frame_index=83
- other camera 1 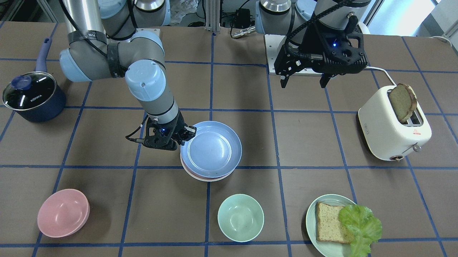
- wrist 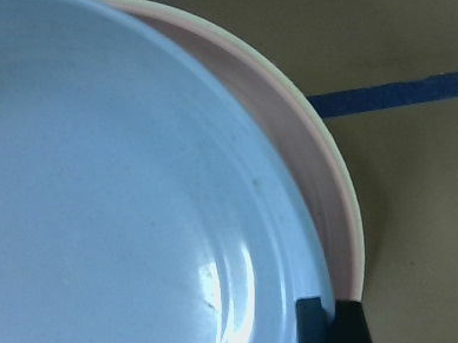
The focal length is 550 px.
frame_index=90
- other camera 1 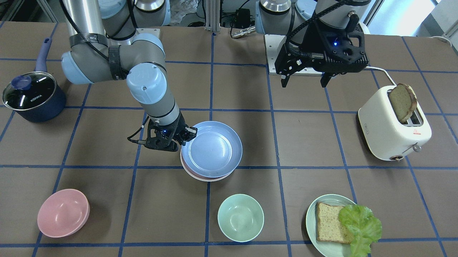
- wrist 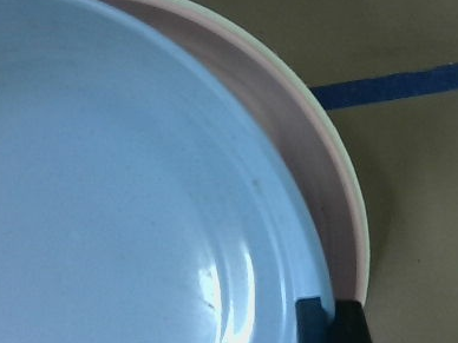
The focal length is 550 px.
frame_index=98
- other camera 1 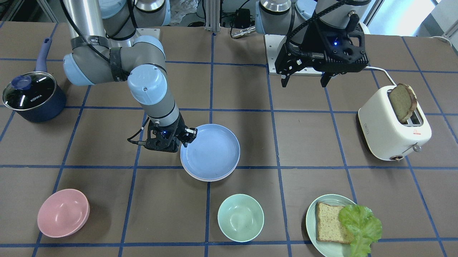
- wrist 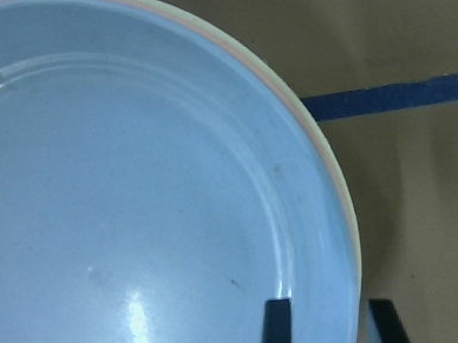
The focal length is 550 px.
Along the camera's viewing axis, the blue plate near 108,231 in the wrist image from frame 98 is 22 cm out.
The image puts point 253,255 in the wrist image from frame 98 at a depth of 21 cm.
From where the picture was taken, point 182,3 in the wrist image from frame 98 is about 21 cm away.
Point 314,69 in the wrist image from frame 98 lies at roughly 20 cm from the camera.
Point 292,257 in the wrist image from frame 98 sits 20 cm from the camera.
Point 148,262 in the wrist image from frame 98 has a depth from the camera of 22 cm.
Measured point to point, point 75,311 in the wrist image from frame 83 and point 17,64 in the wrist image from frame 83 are 9 cm apart.
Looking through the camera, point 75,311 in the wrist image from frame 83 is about 22 cm away.
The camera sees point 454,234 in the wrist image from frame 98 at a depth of 21 cm.
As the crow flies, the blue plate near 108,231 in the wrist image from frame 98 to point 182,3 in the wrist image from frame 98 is 9 cm.
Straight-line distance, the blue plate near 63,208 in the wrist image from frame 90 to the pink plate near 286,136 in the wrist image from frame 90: 8 cm.
